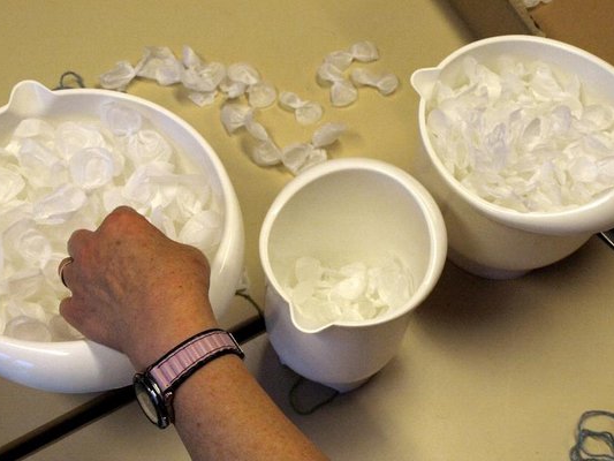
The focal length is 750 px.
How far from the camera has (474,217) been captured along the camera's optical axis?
1.95ft

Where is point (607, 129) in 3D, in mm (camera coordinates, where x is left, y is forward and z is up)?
(-256, 637, 86)

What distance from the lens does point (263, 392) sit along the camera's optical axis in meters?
0.46

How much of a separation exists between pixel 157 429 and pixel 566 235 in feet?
1.19

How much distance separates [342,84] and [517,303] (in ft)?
0.93

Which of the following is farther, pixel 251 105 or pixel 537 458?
pixel 251 105

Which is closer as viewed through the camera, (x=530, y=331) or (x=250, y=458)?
(x=250, y=458)

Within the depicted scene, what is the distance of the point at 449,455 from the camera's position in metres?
0.61

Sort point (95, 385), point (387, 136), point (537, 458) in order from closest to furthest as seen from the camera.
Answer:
1. point (95, 385)
2. point (537, 458)
3. point (387, 136)

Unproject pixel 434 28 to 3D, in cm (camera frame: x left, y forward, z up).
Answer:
(-14, 84, 23)

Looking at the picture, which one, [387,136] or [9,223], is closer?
[9,223]

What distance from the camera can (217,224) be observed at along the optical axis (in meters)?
0.56

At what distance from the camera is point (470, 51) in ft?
2.14

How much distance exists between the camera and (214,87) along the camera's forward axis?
0.77 metres

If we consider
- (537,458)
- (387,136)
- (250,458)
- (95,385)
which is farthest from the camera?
(387,136)

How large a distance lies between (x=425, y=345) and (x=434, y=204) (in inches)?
5.9

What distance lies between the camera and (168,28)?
2.71 feet

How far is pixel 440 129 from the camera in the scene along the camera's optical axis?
62 centimetres

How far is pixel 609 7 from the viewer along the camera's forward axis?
0.78m

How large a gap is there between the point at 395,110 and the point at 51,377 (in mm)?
449

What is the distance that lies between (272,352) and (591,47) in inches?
17.2

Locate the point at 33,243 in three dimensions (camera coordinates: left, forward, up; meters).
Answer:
(0.20, 0.56, -0.01)

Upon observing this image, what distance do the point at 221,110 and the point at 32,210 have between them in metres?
0.25
